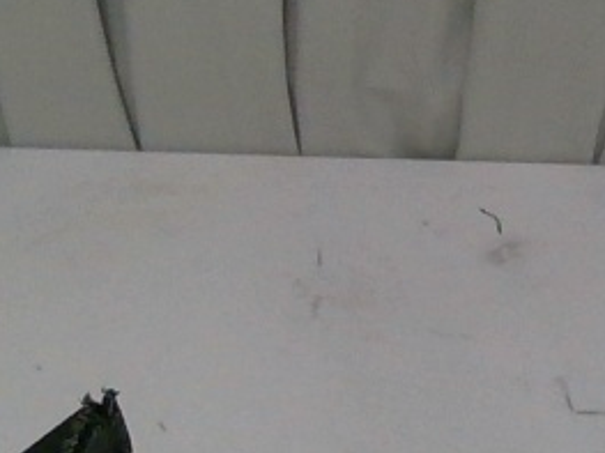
whether point (56, 451) is farther from the viewer than point (355, 123)
(Y/N)
Answer: N
whether point (113, 1) is farther from the viewer than point (238, 380)
(Y/N)
Answer: Y
depth of point (502, 88)
Use cm.
Answer: Estimated at 64.4 centimetres.
what depth is point (530, 60) at
Use cm.
Answer: Maybe 62.7 centimetres.
Guess how far point (350, 51) is from the lens. Use cm.
Answer: Estimated at 64.4 centimetres.
